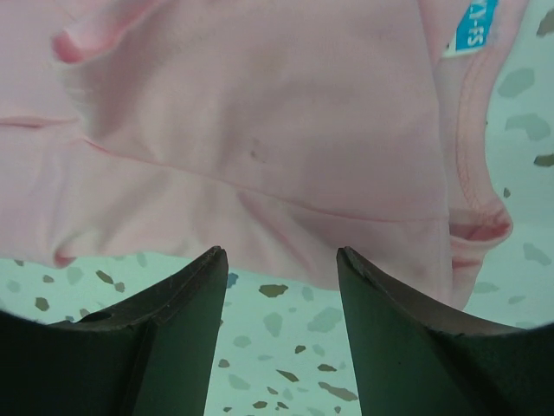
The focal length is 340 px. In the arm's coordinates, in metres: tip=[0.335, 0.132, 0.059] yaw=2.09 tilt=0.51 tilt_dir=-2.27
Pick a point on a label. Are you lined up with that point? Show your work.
Label: at (473, 28)
Going straight down, the gripper lands at: (294, 220)
Offset right in the image ~ 0.074 m
Offset up in the image ~ 0.090 m
Image right, in the arm's axes = (cos(yaw), sin(yaw)) = (cos(2.09), sin(2.09)) = (-0.496, 0.868)
Image up, in the arm's axes = (-sin(yaw), cos(yaw)) = (-0.868, -0.496)
Move = offset right * image right + offset up * image up = 0.074 * (-0.496, 0.868) + 0.090 * (-0.868, -0.496) = (-0.115, 0.020) m
Target = tip + move = (0.335, 0.132) + (-0.115, 0.020) = (0.220, 0.152) m
Length of the move = sqrt((-0.115)**2 + 0.020**2) = 0.117 m
Lined up (within 0.02 m)? 0.117 >= 0.02, so no
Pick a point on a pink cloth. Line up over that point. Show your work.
Pink cloth: at (280, 132)
Going straight down, the gripper lands at: (294, 220)
Offset right in the image ~ -0.007 m
Offset up in the image ~ 0.046 m
Image right, in the arm's axes = (cos(yaw), sin(yaw)) = (cos(2.09), sin(2.09)) = (-0.496, 0.868)
Image up, in the arm's axes = (-sin(yaw), cos(yaw)) = (-0.868, -0.496)
Move = offset right * image right + offset up * image up = -0.007 * (-0.496, 0.868) + 0.046 * (-0.868, -0.496) = (-0.036, -0.029) m
Target = tip + move = (0.335, 0.132) + (-0.036, -0.029) = (0.299, 0.103) m
Length of the move = sqrt((-0.036)**2 + (-0.029)**2) = 0.046 m
Lined up before the move (within 0.02 m)? 0.046 >= 0.02, so no
